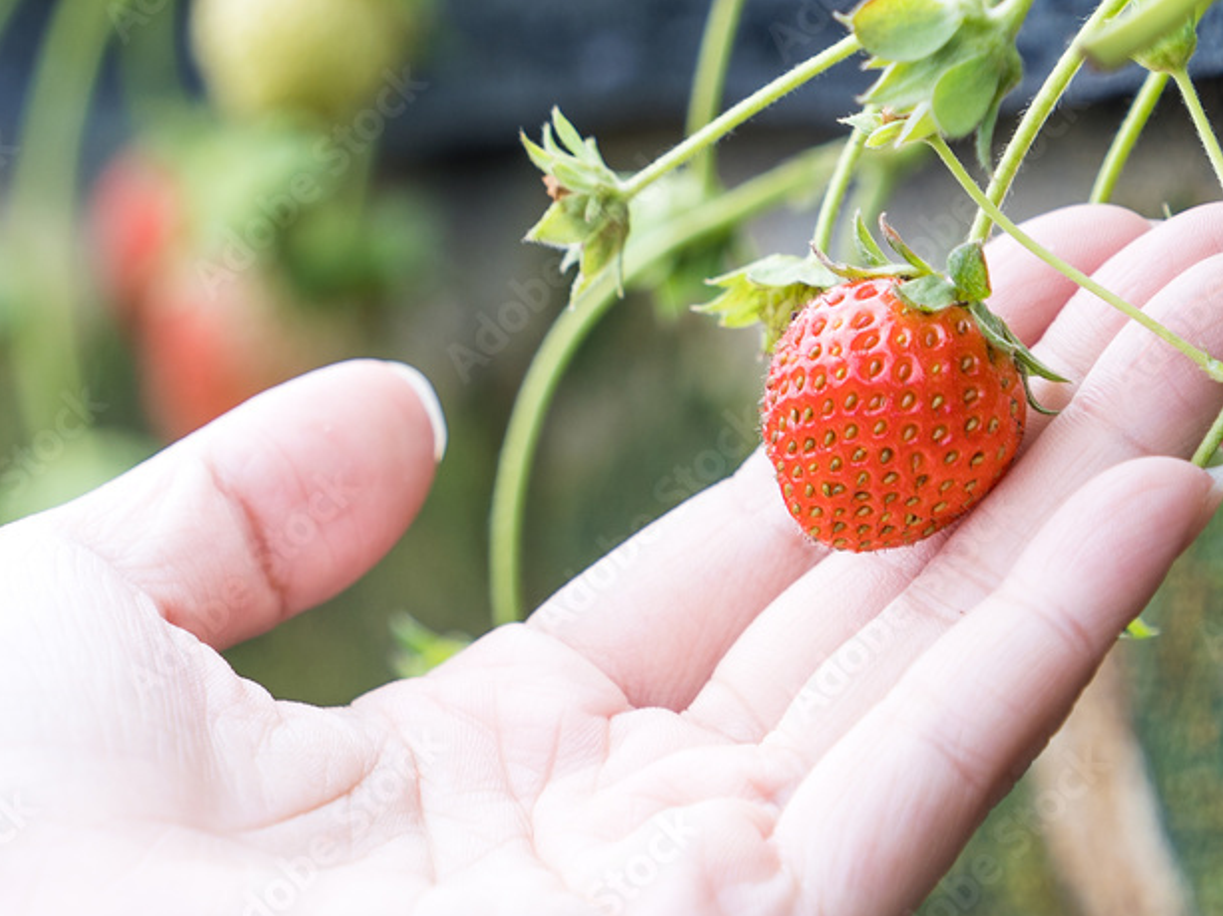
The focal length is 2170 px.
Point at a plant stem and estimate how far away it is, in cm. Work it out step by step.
Location: (572, 341)
Opposite edges: (489, 600), (831, 142)
Size in the image = √((831 − 489)² + (600 − 142)²) = 572 px
Actual size ≈ 6.5 cm
Distance from the camera = focal length × actual size ÷ size in the image = 2170 × 6.5 ÷ 572 = 24.7 cm
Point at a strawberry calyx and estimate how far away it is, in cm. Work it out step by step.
Location: (943, 289)
Opposite edges: (855, 233), (1066, 379)
Size in the image = √((1066 − 855)² + (379 − 233)²) = 257 px
Actual size ≈ 2.2 cm
Distance from the camera = focal length × actual size ÷ size in the image = 2170 × 2.2 ÷ 257 = 18.6 cm
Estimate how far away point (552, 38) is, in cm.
33.4
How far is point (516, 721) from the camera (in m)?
0.218
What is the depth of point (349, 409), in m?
0.223
